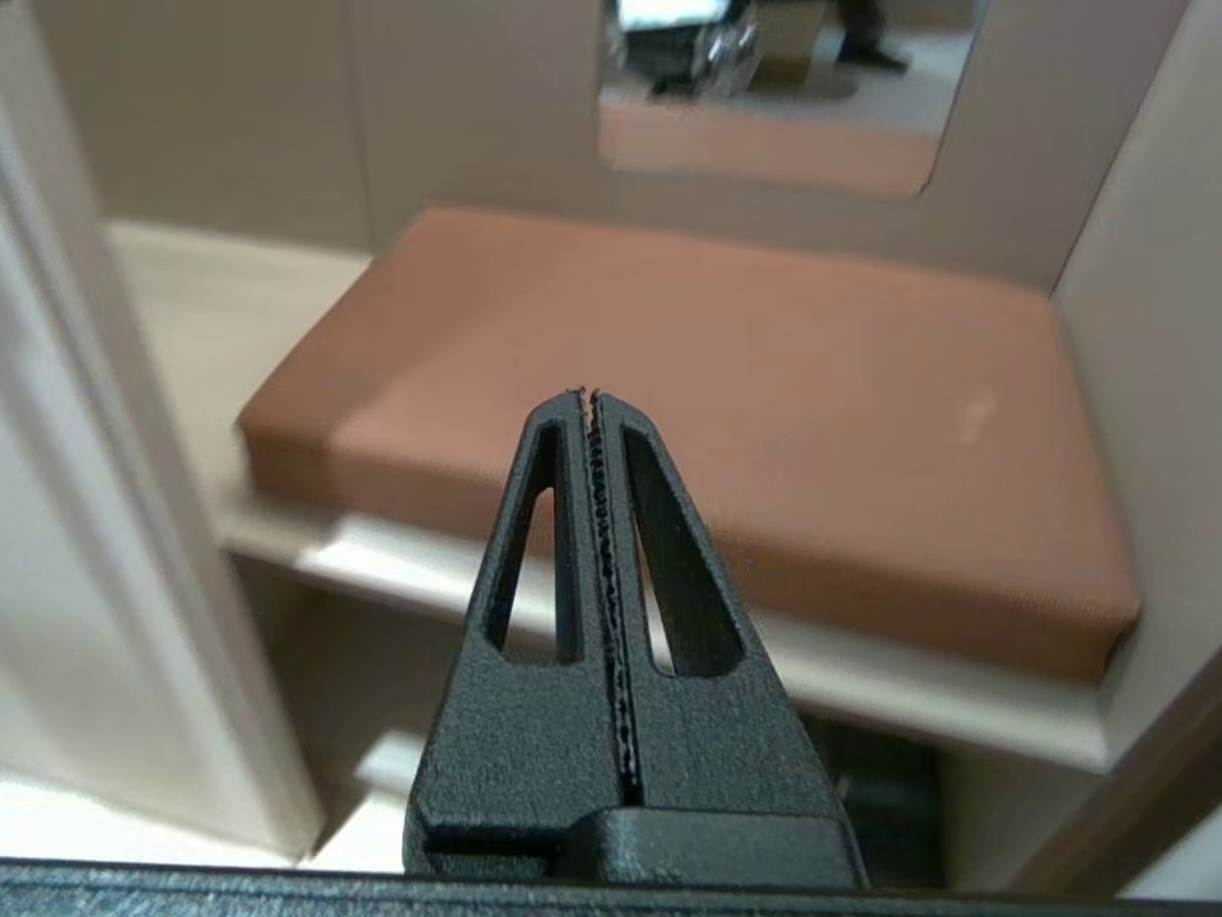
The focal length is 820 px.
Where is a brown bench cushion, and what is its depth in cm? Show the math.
Position in the image: (850, 383)
Edge pixels: (326, 316), (1109, 499)
Span in pixels = sqrt((1109 - 326)^2 + (499 - 316)^2) = 804 px
Actual span ≈ 66.4 cm
Distance = focal length * actual span / span in pixels = 820 * 66.4 / 804 = 67.7 cm
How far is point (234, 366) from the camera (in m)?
0.887
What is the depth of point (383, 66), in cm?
88.9
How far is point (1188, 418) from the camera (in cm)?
52.4
